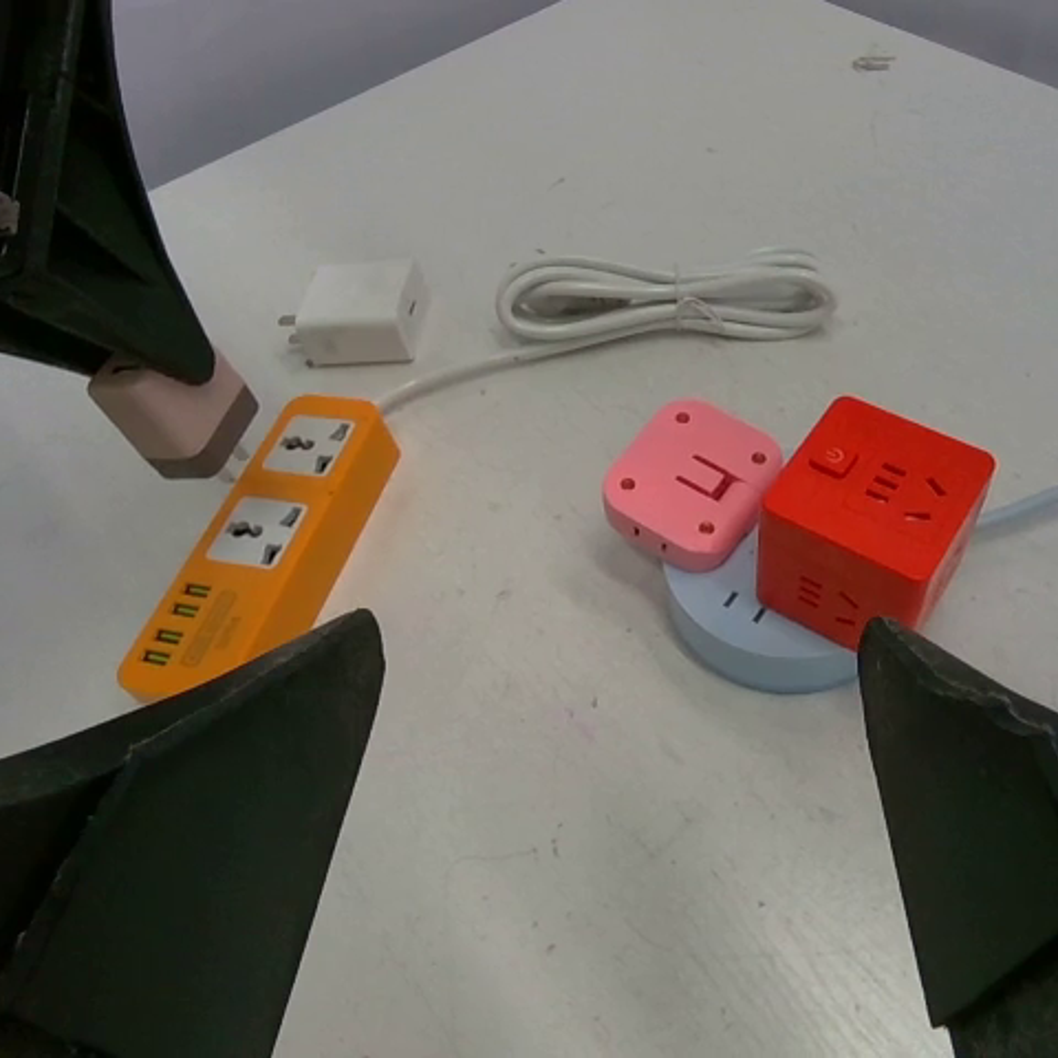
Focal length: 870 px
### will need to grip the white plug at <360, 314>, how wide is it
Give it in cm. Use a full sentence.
Measured across, the white plug at <360, 314> comes to 7.6 centimeters.

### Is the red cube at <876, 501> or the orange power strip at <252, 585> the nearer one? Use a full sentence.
From the camera's viewpoint, the closer of the red cube at <876, 501> and the orange power strip at <252, 585> is the red cube.

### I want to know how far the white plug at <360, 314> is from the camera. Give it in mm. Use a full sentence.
From the viewpoint of this photo, the white plug at <360, 314> is 446 millimeters away.

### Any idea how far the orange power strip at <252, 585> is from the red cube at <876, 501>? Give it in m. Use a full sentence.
From the orange power strip at <252, 585> to the red cube at <876, 501> it is 0.248 meters.

